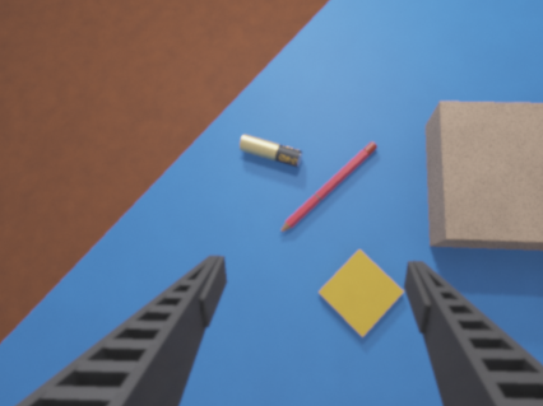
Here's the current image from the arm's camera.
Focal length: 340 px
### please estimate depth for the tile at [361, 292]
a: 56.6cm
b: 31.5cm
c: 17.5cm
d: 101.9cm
b

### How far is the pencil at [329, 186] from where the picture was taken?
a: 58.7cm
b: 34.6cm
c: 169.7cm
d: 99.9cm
b

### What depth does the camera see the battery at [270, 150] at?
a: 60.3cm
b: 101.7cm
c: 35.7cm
c

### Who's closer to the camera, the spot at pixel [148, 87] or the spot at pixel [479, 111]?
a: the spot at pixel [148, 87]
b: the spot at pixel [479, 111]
b

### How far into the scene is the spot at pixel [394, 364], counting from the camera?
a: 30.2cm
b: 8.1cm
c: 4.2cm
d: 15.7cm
a

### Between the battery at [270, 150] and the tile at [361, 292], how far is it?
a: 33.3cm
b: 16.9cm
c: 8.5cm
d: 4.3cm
b

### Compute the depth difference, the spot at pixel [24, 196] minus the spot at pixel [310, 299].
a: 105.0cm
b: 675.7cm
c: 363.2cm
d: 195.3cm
a

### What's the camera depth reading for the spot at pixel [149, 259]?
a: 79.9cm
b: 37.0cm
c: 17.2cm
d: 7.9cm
b

